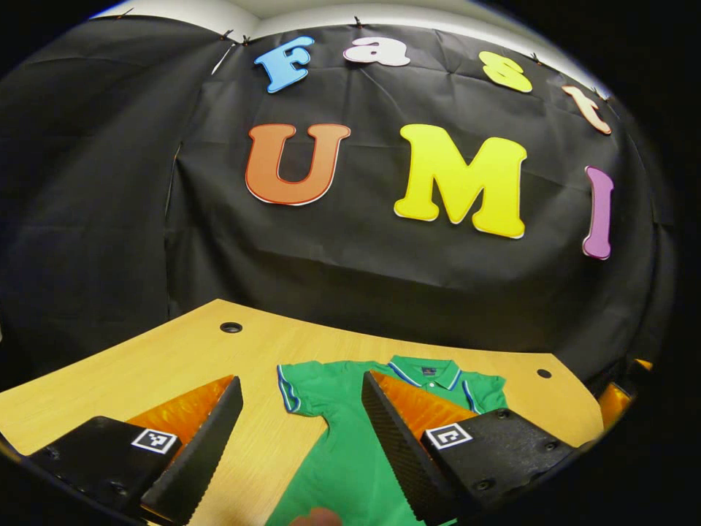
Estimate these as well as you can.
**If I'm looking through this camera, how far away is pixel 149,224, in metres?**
The camera is 0.525 m from pixel 149,224.

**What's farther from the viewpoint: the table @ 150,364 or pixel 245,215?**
That's pixel 245,215.

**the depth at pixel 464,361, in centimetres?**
That's 48.9 cm.

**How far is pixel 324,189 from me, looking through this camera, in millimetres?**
Estimated at 587 mm.

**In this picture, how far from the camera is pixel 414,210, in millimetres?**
Roughly 558 mm from the viewpoint.

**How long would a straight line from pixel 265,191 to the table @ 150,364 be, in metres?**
Approximately 0.560 m.

